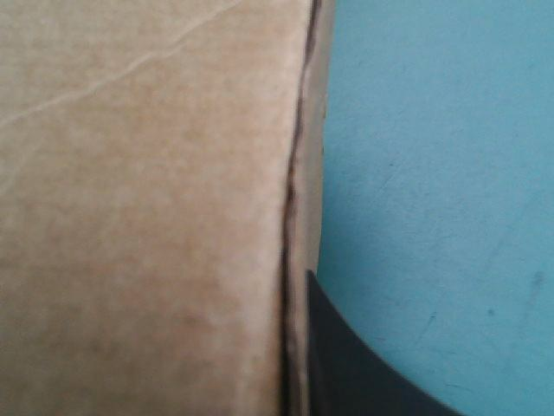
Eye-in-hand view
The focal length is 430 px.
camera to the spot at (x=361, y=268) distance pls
298 millimetres
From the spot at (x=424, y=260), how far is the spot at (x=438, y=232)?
21 millimetres
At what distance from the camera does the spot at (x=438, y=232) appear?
294 millimetres
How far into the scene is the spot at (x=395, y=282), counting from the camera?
295 millimetres
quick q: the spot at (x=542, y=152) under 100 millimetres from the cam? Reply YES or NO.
NO
